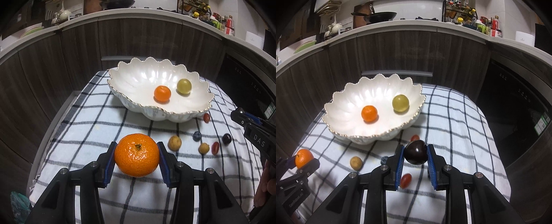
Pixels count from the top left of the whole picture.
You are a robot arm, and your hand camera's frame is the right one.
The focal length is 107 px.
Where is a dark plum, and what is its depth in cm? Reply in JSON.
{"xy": [416, 152], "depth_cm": 10.7}
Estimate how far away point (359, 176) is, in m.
0.065
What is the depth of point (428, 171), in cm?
18.3
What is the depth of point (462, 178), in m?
0.063
